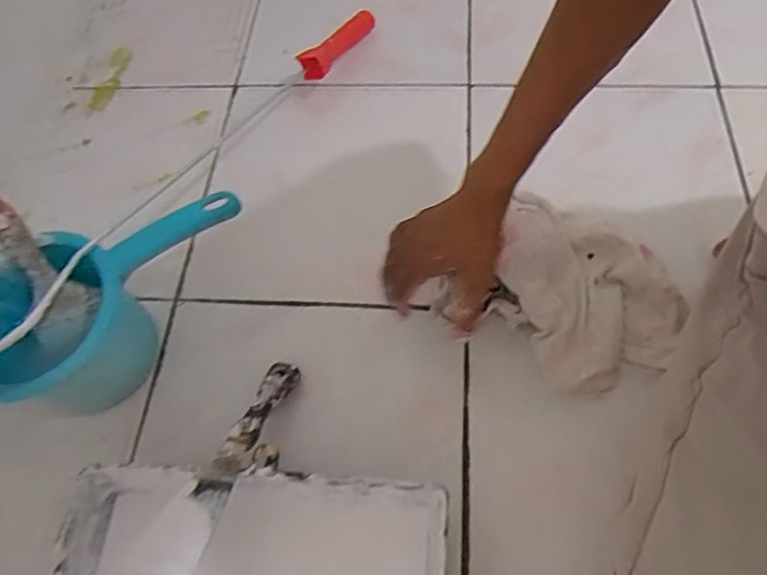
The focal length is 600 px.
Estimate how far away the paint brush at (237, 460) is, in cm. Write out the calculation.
Opposite edges: (301, 375), (205, 513)
Real span parallel to the image plane ≈ 13.8 cm
Apparent span = sqrt((301 - 205)^2 + (513 - 375)^2) = 168 px
Distance from the camera = focal length * real span / apparent span = 600 * 13.8 / 168 = 49.3 cm
